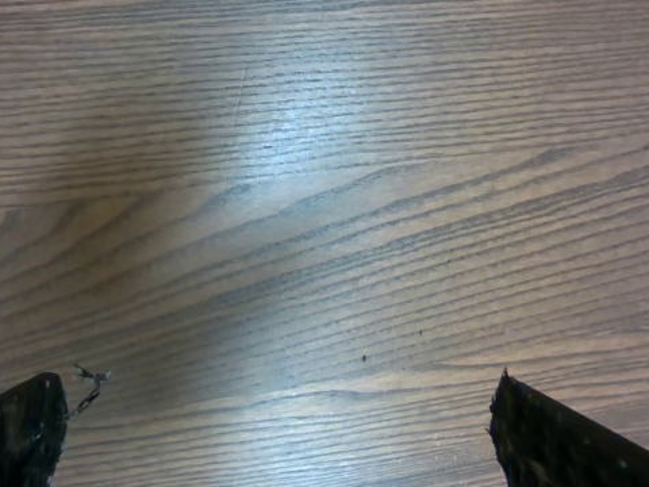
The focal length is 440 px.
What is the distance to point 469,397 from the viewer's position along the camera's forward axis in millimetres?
282

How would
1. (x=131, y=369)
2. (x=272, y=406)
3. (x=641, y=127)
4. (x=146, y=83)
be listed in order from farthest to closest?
(x=641, y=127), (x=272, y=406), (x=131, y=369), (x=146, y=83)

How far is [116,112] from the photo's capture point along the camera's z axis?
0.685 feet

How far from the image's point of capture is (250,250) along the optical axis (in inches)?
9.26

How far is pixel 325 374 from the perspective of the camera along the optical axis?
25.7 cm

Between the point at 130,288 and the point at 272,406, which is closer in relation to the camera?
the point at 130,288

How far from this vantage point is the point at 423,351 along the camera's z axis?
0.269 m

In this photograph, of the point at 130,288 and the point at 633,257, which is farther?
the point at 633,257

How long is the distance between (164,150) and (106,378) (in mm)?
127

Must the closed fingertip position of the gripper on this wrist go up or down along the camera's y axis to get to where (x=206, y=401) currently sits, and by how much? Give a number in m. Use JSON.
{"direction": "down", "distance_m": 0.055}

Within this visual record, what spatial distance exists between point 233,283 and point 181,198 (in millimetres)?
53

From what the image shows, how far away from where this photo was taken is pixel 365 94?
23.5 centimetres

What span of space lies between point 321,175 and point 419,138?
0.058 metres

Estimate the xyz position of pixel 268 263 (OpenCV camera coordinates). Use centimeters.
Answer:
(-3.1, 1.1, 23.8)

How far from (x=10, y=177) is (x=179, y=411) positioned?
0.498 feet

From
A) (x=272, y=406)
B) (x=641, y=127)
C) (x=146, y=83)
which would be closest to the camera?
(x=146, y=83)

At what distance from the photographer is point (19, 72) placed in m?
0.196

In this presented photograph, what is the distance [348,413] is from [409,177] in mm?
143

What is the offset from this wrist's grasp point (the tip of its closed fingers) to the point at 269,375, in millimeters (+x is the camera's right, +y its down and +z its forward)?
(-22, 41, 155)

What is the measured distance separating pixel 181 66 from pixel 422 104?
128mm

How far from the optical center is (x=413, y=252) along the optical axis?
256mm

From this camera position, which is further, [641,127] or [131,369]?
[641,127]

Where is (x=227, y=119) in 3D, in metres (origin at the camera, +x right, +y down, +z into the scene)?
(-0.050, -0.063, 0.222)

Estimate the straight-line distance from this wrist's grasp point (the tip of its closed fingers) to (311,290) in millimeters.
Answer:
152

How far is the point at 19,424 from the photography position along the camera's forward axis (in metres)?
0.073

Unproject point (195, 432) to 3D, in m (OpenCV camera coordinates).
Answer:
(-0.074, 0.108, 0.245)

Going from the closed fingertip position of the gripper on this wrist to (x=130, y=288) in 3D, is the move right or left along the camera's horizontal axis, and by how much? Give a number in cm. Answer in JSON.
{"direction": "left", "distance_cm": 9.3}
